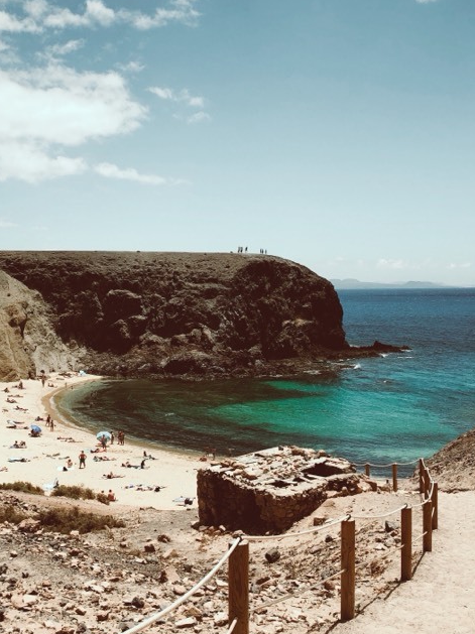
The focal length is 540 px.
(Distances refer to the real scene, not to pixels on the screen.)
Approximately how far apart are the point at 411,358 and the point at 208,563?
222 ft

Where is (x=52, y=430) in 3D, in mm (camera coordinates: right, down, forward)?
(-13316, 8225, 38882)

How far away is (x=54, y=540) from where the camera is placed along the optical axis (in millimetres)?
11980

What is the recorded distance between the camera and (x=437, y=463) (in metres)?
21.7

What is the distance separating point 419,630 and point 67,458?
28374 millimetres

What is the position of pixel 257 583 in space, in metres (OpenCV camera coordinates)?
(0.36, 4.79, 9.84)

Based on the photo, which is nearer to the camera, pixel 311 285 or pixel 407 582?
pixel 407 582

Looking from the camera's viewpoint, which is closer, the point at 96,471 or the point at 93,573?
the point at 93,573

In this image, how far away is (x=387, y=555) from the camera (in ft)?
32.6

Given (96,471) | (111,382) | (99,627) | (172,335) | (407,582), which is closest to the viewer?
(99,627)

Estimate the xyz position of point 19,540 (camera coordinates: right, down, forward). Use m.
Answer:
(-4.48, 4.60, 11.10)

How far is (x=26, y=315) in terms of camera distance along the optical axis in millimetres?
65089

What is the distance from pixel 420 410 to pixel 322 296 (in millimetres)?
34267

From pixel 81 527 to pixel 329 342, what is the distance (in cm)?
6527

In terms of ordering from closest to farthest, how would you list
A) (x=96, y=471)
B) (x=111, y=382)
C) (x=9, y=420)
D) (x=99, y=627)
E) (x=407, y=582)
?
(x=99, y=627) → (x=407, y=582) → (x=96, y=471) → (x=9, y=420) → (x=111, y=382)

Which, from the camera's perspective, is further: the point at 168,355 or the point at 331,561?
the point at 168,355

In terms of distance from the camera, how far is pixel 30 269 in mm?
73162

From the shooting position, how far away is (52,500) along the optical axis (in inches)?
725

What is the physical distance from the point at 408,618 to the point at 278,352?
213 feet

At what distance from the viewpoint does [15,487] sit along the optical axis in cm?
2035

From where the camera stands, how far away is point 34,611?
7.31 m

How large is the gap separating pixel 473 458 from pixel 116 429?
27466mm

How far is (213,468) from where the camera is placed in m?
16.2
